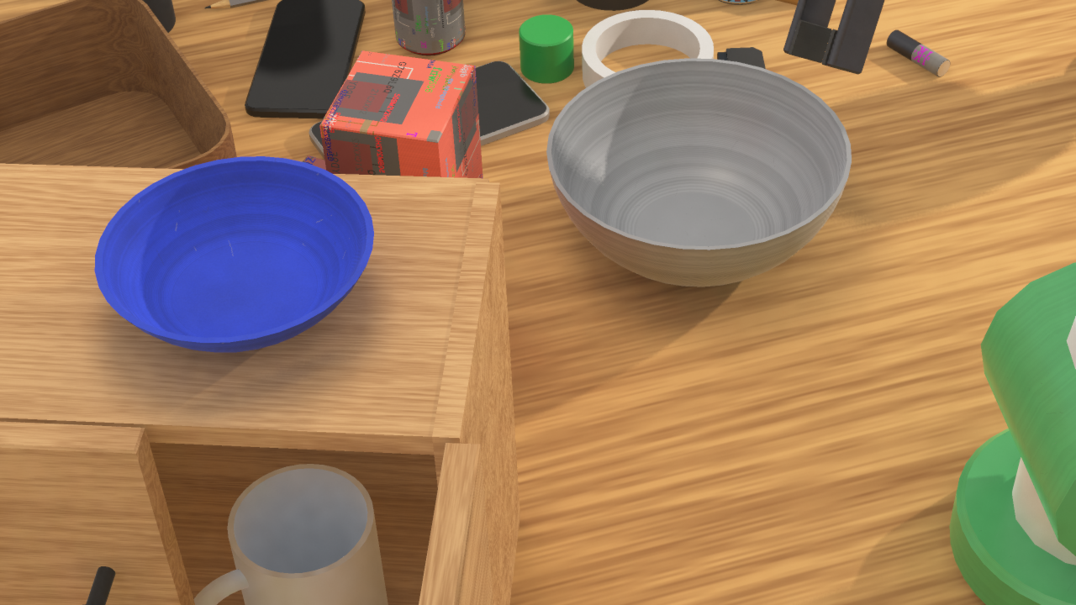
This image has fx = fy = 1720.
Tell me if the battery near x=918, y=53 is nearer to the camera than 70 inches.
Yes
Range to the bowl near x=698, y=169 in inches?
46.0
Tell me the distance between the bowl near x=698, y=169 and the battery near x=918, y=53. [inches]
8.3
The phone near x=305, y=58 or pixel x=1029, y=579, which one's closer?
pixel x=1029, y=579
Is the cylinder near x=546, y=49 less than 74 inches away from where the picture was taken?
Yes
